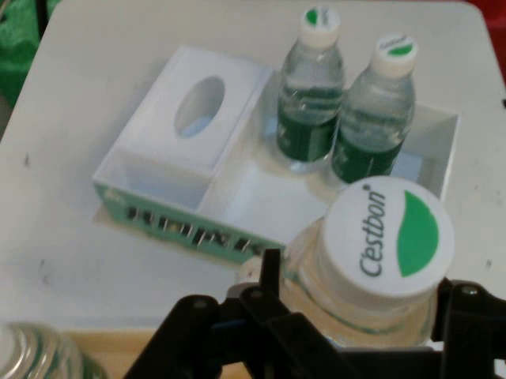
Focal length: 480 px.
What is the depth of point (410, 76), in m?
0.37
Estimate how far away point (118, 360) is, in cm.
42.5
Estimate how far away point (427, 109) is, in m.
0.48
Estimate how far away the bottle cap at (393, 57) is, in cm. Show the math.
Real span ≈ 3.3 cm
Opposite edges: (389, 77), (399, 34)
Span in the image = √((399 − 389)² + (77 − 34)²) = 44 px
Distance = focal length × real span / span in the image = 480 × 3.3 / 44 = 36.0 cm
